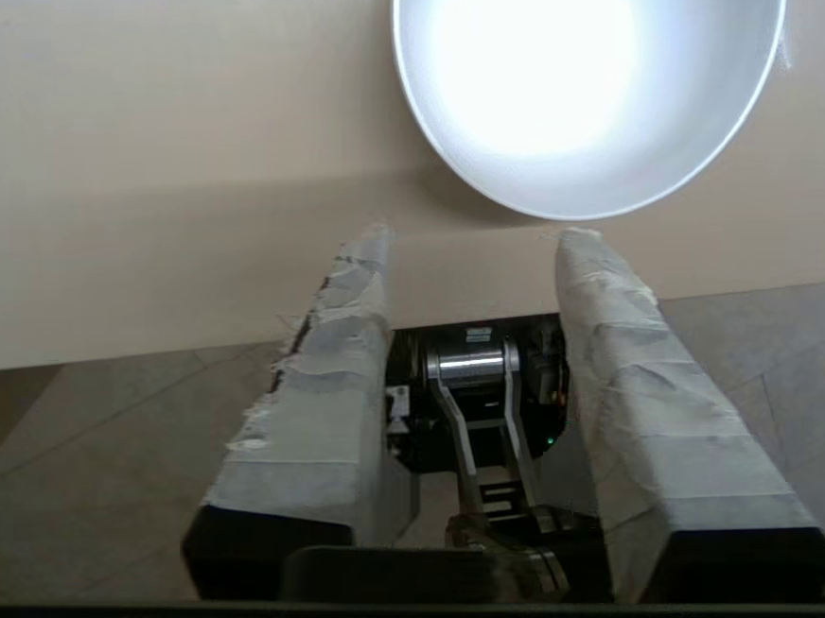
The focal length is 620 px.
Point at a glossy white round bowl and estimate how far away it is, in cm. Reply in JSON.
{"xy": [588, 44], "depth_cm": 21.4}
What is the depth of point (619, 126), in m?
0.212
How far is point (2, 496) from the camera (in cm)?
124.9
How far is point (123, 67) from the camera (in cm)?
20.8
